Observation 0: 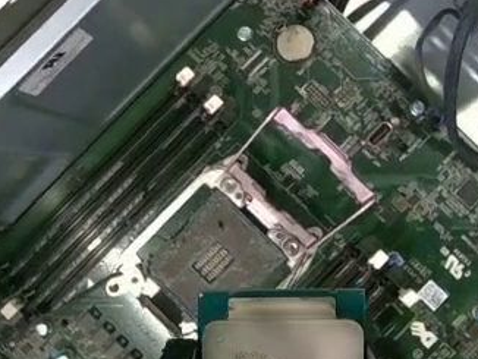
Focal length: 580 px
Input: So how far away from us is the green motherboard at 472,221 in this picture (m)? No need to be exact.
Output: 0.31 m
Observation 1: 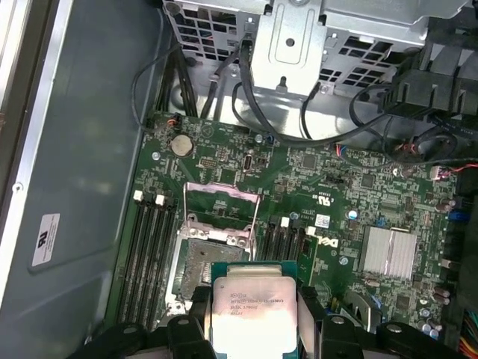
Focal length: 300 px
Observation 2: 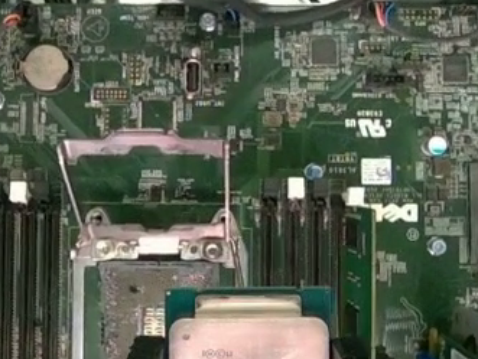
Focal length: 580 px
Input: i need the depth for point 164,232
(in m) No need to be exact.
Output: 0.24 m
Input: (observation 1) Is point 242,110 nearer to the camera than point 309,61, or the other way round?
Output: point 309,61
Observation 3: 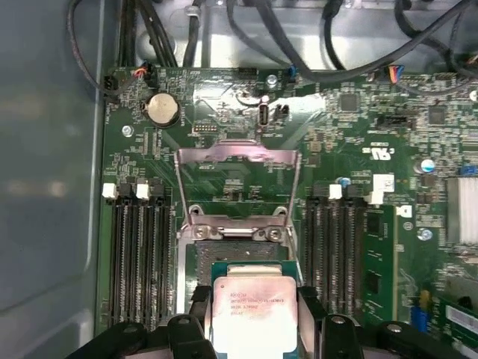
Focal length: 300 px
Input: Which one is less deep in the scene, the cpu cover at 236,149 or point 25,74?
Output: point 25,74
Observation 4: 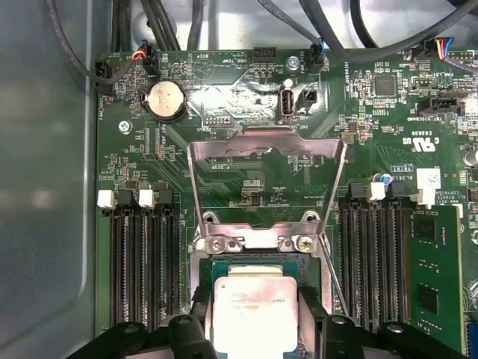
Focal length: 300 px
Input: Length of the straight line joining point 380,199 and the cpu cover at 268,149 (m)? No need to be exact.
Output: 0.06 m
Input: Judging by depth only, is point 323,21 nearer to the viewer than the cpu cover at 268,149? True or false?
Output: true
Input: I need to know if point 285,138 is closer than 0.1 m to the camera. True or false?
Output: false
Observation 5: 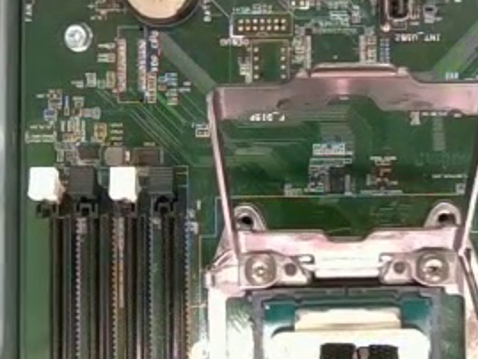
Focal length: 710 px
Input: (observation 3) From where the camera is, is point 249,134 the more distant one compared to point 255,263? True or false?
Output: true
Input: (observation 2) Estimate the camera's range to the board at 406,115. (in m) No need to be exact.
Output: 0.25 m
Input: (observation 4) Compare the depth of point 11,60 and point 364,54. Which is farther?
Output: point 364,54
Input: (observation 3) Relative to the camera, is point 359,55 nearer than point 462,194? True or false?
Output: false
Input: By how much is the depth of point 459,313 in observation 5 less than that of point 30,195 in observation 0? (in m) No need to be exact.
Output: 0.12 m
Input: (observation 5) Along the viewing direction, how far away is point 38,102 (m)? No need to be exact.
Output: 0.20 m
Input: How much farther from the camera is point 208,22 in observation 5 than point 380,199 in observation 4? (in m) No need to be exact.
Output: 0.05 m
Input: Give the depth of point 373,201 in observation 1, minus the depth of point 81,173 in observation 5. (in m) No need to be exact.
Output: 0.09 m
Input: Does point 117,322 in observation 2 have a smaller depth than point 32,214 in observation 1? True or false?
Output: false
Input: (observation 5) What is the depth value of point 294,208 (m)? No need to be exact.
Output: 0.20 m
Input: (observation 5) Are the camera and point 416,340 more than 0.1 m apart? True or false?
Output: true
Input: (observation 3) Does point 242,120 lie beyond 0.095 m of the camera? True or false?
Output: true
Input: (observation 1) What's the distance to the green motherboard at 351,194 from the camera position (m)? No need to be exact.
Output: 0.28 m
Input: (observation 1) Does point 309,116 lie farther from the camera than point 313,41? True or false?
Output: true
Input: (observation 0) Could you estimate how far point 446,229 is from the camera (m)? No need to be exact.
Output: 0.31 m
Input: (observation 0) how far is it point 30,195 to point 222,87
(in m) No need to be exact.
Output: 0.12 m
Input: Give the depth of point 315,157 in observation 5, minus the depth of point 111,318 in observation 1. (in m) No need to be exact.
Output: -0.08 m
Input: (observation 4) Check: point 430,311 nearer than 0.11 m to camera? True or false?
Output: false
